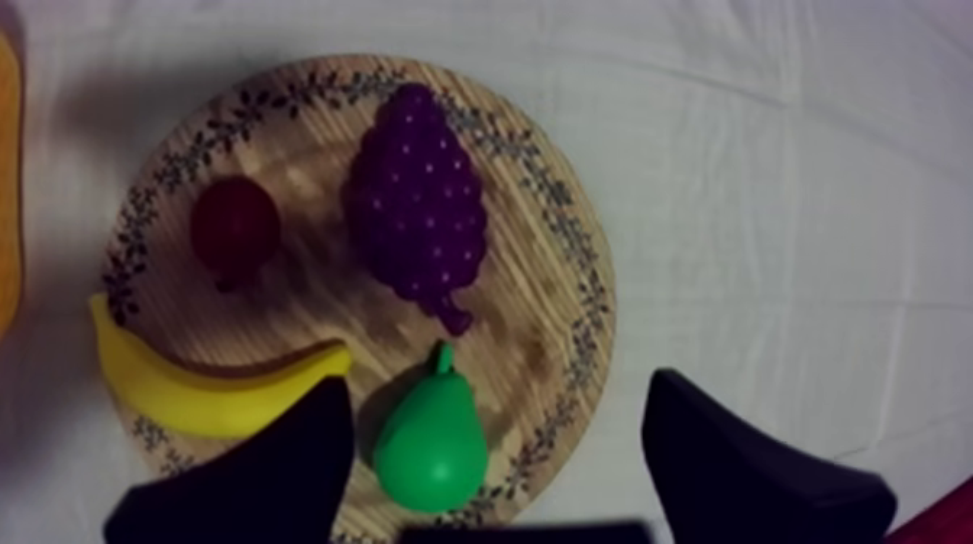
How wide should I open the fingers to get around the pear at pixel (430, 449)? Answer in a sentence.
To fit around the pear at pixel (430, 449), the fingers should spread 0.061 metres.
